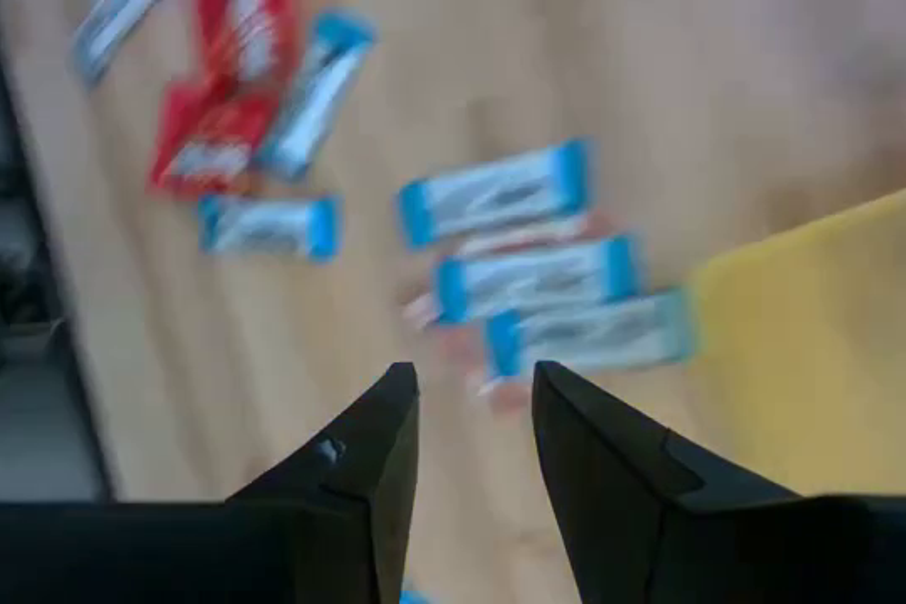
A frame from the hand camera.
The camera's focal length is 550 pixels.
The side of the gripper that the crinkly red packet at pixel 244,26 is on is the left.
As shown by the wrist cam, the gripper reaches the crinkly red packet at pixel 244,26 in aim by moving up.
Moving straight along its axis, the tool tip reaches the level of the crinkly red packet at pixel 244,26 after two hundred seventy millimetres.
